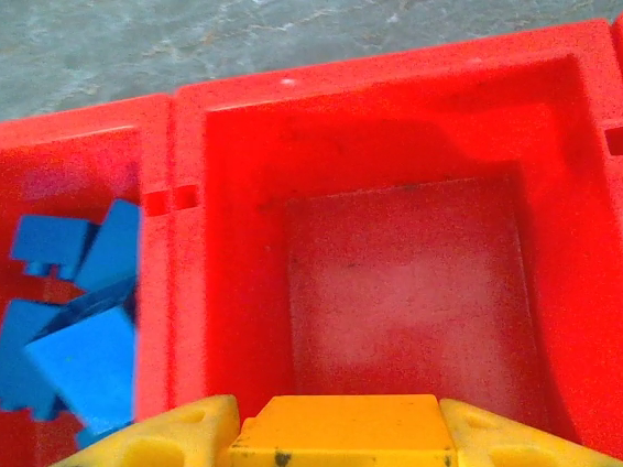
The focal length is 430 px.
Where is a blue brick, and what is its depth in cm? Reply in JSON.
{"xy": [19, 386], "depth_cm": 16.3}
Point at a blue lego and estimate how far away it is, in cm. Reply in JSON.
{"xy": [47, 241], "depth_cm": 17.3}
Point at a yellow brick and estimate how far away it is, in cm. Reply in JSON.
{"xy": [319, 462], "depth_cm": 6.5}
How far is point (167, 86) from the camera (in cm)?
21.9
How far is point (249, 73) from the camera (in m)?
0.213
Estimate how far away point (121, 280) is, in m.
0.159
